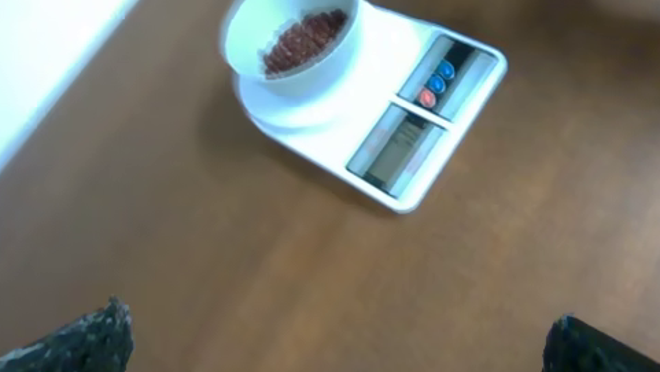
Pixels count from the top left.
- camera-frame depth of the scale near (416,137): 13.5 in
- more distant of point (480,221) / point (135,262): Point (135,262)
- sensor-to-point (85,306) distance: 16.8 in
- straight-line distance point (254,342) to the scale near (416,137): 7.9 in
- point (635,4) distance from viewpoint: 13.2 in
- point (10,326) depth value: 17.9 in
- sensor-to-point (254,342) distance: 13.6 in
